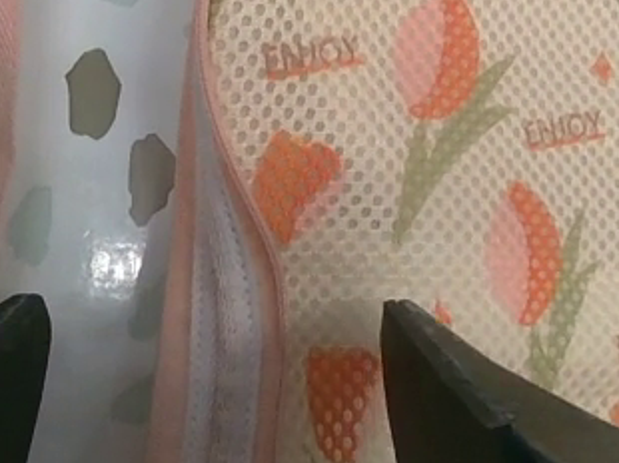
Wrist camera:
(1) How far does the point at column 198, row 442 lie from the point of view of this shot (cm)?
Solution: 14.2 cm.
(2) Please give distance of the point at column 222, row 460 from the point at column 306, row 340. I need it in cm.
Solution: 2.7 cm.
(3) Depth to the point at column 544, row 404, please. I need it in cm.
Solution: 9.5 cm.
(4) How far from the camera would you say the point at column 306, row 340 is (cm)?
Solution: 15.3 cm.
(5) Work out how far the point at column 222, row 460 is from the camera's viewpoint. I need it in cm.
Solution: 14.2 cm.
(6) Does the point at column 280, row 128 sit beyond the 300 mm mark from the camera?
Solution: No.
